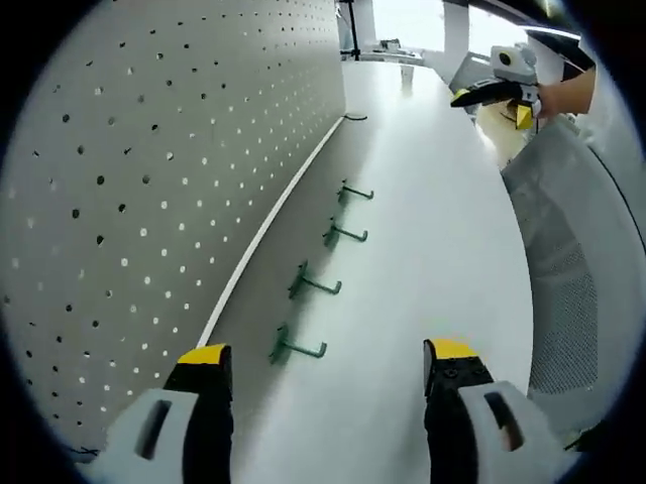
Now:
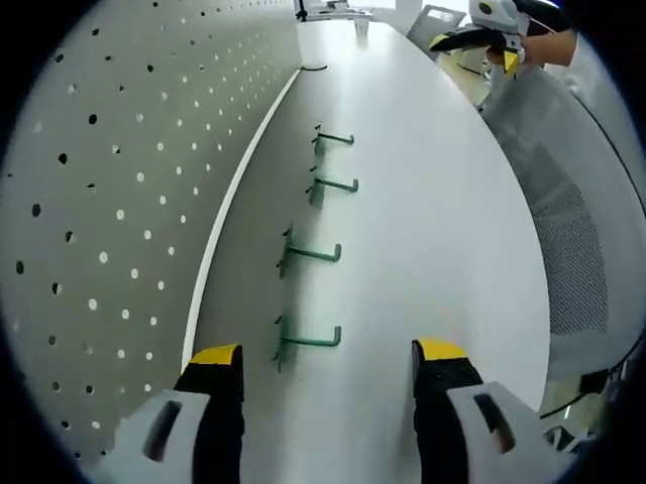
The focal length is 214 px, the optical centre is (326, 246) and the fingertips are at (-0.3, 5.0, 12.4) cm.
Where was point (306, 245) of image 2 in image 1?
[314, 278]
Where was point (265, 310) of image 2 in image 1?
[273, 319]
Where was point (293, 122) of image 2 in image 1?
[325, 173]
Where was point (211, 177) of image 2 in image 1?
[231, 214]
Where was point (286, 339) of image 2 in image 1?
[283, 344]
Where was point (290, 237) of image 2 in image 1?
[304, 269]
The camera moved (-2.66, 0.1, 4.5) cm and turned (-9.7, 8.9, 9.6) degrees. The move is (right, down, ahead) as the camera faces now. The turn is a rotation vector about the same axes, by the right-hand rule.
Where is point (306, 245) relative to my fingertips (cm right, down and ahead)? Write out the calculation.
Match in image 1: (314, 278)
Lens distortion: small
With the camera's turn undone = (314, 278) rotated by (9.7, -8.9, -9.6) degrees = (283, 246)
Disparity in x = 283 - 306 = -23 px
Pixels from centre = 283 - 326 = -43 px
Depth = (focal length * move right - pixels from centre * move ahead) / disparity = (214 * (-2.66) - (-43) * 4.5) / (-23) = (-569.24 - (-193.5)) / (-23) = -375.74 / (-23) = 16.3 cm
Right of the camera = (x - centre x) * depth / focal length = (306 - 326) * 16.3 / 214 = -1.5 cm
Down from the camera = (y - centre y) * depth / focal length = (245 - 246) * 16.3 / 214 = -0.1 cm
From the fingertips = (right, down, depth) - fingertips = (-1.5, -0.1, 16.3) - (-0.3, 5.0, 12.4) = (-1.2, -5.1, 3.9) cm
Would closing now pinch that exact spot? no
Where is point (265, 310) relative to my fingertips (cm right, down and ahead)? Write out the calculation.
Match in image 1: (273, 319)
Lens distortion: too large to triangulate
Depth by eye ~ 15.3 cm
Right of the camera ~ -4.6 cm
Down from the camera ~ 4.8 cm
From the fingertips = (right, down, depth) - fingertips = (-4.6, 4.8, 15.3) - (-0.3, 5.0, 12.4) = (-4.3, -0.2, 2.9) cm
Would closing now pinch that exact spot? no
